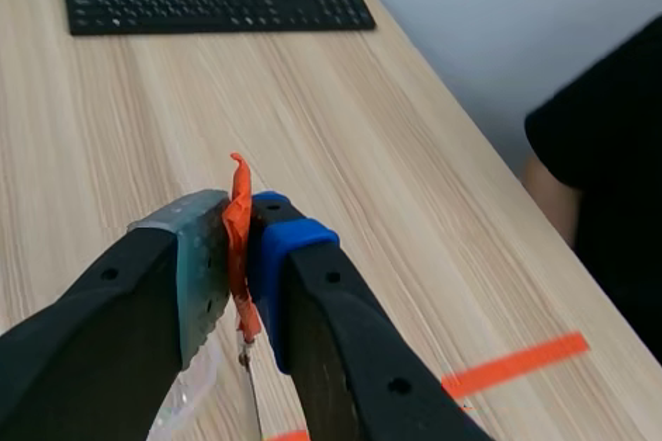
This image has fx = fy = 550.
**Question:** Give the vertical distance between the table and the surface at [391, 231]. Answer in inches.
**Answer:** 0.0 inches

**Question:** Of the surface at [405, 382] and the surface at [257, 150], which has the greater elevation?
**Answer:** The surface at [405, 382]

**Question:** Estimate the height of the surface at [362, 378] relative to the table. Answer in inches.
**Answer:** 14.5 inches

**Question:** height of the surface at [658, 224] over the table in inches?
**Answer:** 2.2 inches

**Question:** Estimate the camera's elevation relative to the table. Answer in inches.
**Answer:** 17.0 inches

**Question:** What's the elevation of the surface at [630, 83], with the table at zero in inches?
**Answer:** 5.5 inches

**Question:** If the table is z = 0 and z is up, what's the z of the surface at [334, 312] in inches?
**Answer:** 14.3 inches

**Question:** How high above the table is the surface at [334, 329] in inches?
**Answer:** 14.3 inches

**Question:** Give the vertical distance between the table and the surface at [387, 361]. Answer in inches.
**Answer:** 14.5 inches

